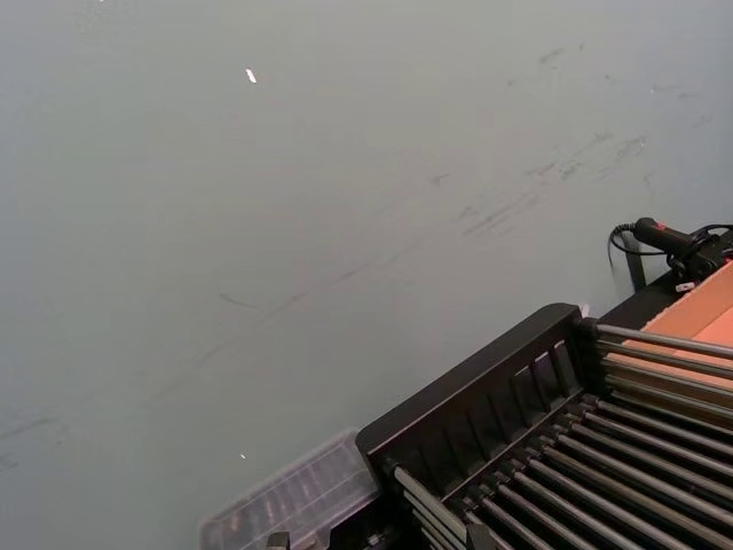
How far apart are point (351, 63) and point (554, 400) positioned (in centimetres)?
33.6

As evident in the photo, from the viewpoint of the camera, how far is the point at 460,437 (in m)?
0.382

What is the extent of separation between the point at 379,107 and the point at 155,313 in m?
0.259

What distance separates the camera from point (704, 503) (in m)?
0.270

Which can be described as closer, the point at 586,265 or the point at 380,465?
the point at 380,465

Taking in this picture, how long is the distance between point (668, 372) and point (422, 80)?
30.4 centimetres

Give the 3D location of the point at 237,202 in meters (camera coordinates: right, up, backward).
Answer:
(-0.109, 0.060, -0.373)

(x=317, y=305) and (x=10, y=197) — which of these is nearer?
(x=10, y=197)

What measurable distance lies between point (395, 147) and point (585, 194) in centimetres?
26.2

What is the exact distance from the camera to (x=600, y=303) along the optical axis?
591 millimetres

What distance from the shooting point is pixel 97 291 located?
1.195 feet

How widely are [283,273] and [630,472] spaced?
0.308 metres

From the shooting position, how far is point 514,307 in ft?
1.738

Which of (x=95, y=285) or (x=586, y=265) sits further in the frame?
(x=586, y=265)

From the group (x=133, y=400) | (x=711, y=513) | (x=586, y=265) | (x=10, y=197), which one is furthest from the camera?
(x=586, y=265)

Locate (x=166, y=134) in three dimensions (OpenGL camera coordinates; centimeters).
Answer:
(-15.2, 10.5, -33.7)

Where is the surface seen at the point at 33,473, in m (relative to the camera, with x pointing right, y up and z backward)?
(-0.296, -0.175, -0.396)

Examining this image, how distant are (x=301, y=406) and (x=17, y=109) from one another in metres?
0.333

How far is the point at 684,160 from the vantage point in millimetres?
598

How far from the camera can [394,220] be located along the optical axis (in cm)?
43.1

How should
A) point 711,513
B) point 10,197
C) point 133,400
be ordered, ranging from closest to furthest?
point 711,513, point 10,197, point 133,400

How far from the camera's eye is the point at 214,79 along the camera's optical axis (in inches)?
13.11

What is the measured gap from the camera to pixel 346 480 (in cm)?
38.6
